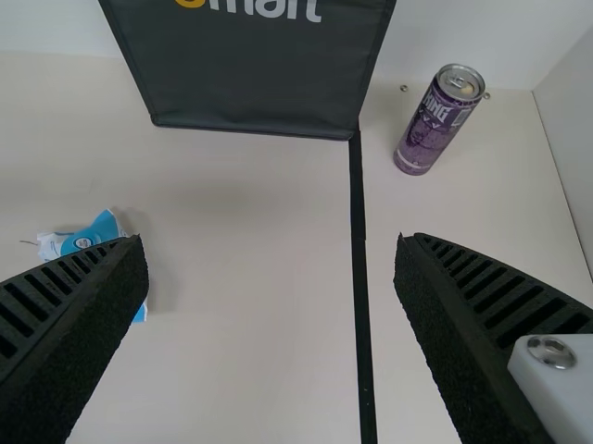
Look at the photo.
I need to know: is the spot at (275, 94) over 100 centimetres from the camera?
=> No.
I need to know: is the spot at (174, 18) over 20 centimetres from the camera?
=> Yes.
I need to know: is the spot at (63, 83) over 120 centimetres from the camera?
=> No.
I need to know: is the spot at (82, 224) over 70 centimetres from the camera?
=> No.
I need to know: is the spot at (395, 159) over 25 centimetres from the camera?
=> Yes.
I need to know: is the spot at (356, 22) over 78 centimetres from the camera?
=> No.
